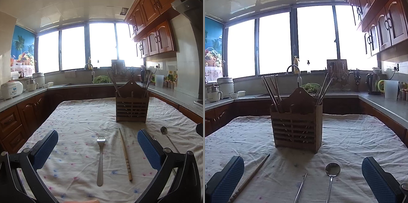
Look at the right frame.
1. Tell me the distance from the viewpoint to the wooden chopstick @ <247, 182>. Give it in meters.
Roughly 0.25 meters.
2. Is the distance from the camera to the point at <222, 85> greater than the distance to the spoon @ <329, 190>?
Yes.
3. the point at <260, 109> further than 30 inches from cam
Yes.
